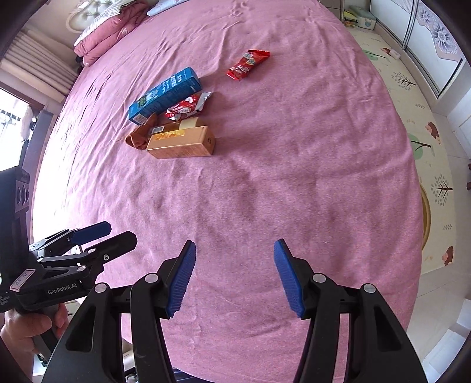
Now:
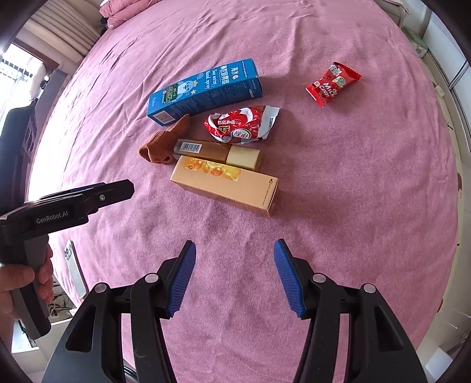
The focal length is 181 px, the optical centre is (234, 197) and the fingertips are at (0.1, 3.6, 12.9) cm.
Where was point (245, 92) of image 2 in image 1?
[189, 88]
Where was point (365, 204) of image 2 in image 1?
[281, 129]
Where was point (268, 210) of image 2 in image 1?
[206, 148]
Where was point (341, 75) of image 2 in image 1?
[252, 57]
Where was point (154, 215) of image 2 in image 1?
[138, 184]
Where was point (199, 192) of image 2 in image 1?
[165, 155]
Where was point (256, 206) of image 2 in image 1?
[196, 144]
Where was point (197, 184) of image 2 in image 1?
[162, 145]
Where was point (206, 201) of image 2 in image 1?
[171, 161]
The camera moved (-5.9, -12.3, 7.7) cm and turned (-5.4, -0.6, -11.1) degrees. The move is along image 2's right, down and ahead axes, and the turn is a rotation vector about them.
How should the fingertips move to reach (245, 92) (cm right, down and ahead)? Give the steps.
In image 1: (189, 88)
Lens distortion: too large to triangulate
Depth by eye ~ 22.1 cm
Right of the camera ~ 1.6 cm
Down from the camera ~ -14.7 cm
Offset = (right, down, depth) - fingertips = (1.6, -14.7, 22.1) - (0.1, 3.6, 12.9) = (1.5, -18.3, 9.2) cm
Between the fingers? no
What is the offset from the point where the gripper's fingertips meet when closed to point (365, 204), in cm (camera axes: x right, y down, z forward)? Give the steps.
In image 1: (281, 129)
Lens distortion: too large to triangulate
Depth by eye ~ 17.6 cm
Right of the camera ~ 15.7 cm
Down from the camera ~ 0.8 cm
Offset = (right, down, depth) - fingertips = (15.7, 0.8, 17.6) - (0.1, 3.6, 12.9) = (15.6, -2.8, 4.7) cm
Between the fingers? no
